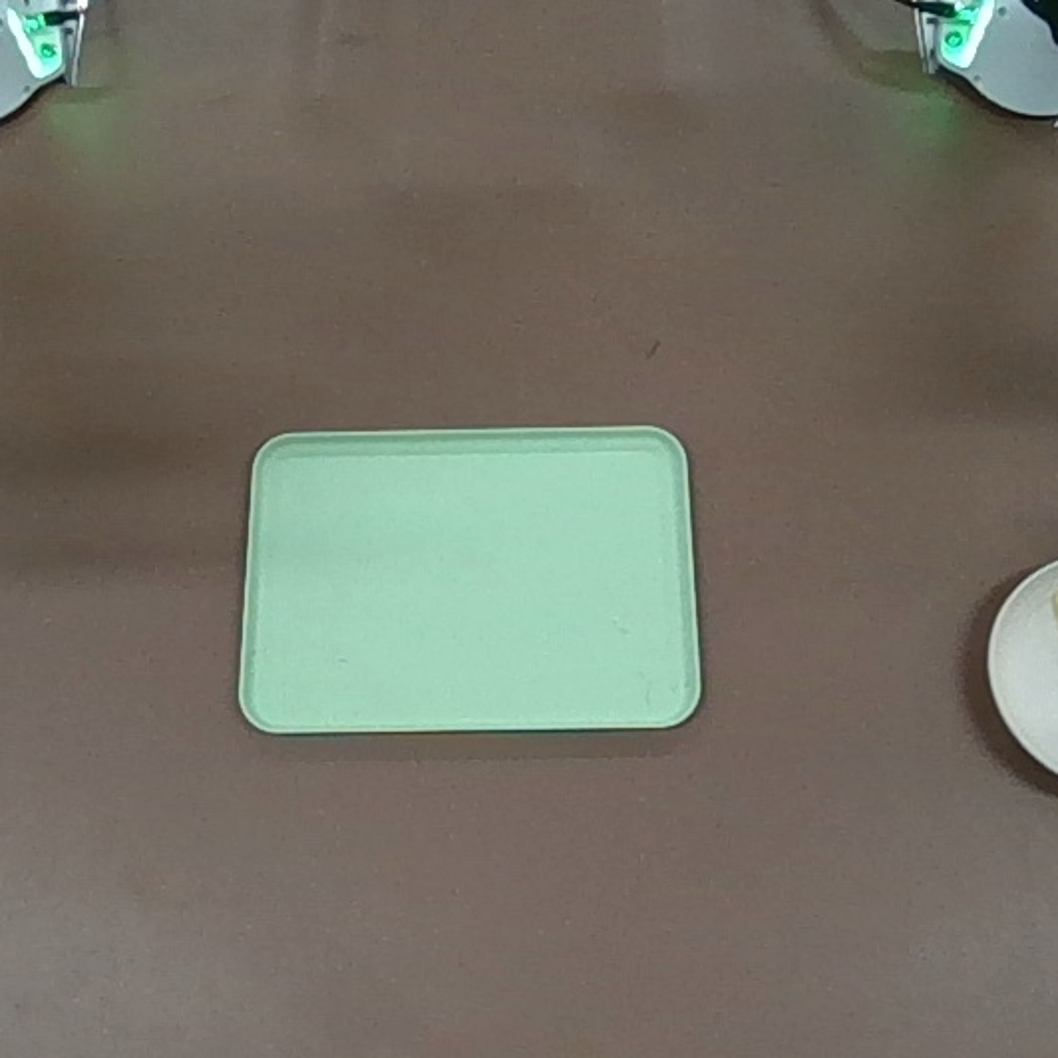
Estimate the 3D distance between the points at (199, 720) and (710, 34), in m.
0.841
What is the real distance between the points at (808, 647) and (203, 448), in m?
0.558
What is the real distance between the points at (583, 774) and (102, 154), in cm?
76.3
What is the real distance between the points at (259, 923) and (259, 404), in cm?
45.2
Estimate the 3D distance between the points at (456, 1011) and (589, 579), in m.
0.363
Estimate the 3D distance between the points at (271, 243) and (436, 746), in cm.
51.1
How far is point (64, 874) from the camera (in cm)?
104.7
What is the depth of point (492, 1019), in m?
1.005
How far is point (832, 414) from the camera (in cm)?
117.9
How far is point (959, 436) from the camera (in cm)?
116.3
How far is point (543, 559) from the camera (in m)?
1.130
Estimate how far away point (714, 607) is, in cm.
111.0
